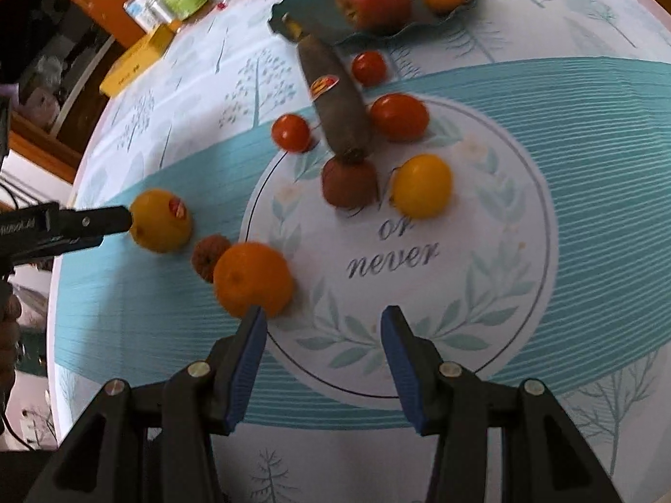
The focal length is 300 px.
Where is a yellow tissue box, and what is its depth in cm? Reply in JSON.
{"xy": [141, 56], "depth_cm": 42.7}
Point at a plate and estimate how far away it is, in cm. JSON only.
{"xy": [310, 2], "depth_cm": 28.1}
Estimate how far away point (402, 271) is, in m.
0.155
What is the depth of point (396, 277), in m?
0.155
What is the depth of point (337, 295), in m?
0.164
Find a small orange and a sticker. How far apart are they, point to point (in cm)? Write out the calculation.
Small orange: pixel (250, 273), depth: about 14.9 cm
Sticker: pixel (326, 82), depth: about 18.0 cm
Difference across the image: about 12.8 cm
Depth difference = 18.0 - 14.9 = 3.1 cm
Total distance = sqrt(difference across the image^2 + depth difference^2) = sqrt(12.8^2 + 3.1^2) = 13.2 cm
